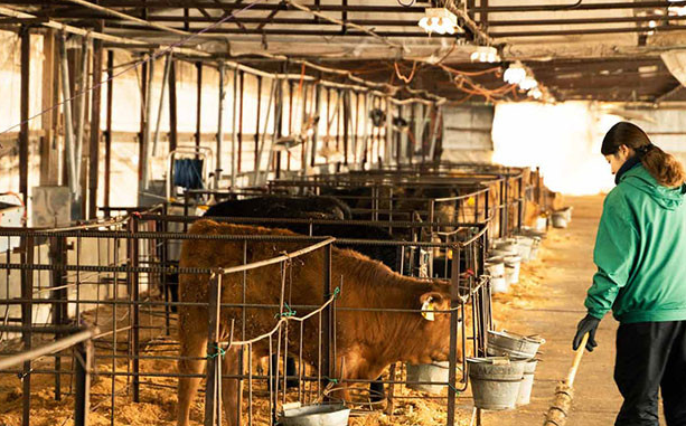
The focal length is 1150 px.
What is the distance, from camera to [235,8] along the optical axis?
12.5m

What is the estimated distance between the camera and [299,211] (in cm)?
1155

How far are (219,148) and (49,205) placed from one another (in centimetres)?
528

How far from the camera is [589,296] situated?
6913 millimetres

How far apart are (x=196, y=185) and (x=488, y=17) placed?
538 cm

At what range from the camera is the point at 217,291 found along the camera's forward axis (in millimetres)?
5559

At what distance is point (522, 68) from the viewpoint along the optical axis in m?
15.6

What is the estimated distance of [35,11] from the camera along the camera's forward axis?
1265 cm

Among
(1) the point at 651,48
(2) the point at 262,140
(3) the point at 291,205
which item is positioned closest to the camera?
(3) the point at 291,205

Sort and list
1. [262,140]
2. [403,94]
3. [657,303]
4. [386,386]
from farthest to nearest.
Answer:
[403,94] > [262,140] > [386,386] > [657,303]

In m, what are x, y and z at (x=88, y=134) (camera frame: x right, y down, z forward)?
(-3.42, -1.06, 15.50)

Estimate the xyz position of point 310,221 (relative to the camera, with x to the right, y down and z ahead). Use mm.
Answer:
(-262, 73, 9296)

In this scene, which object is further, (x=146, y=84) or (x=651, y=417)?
(x=146, y=84)

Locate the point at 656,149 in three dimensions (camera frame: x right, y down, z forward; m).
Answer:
(1.85, -0.37, 6.90)

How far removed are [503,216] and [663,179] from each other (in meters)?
10.1

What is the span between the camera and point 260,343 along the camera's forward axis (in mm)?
8146

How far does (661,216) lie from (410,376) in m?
2.58

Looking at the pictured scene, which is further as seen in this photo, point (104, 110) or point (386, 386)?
point (104, 110)

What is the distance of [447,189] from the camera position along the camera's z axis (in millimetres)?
16437

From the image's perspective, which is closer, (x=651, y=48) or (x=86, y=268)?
(x=86, y=268)

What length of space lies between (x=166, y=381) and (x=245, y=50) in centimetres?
748

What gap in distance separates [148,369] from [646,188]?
16.2 feet

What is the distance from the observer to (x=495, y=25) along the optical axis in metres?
13.5
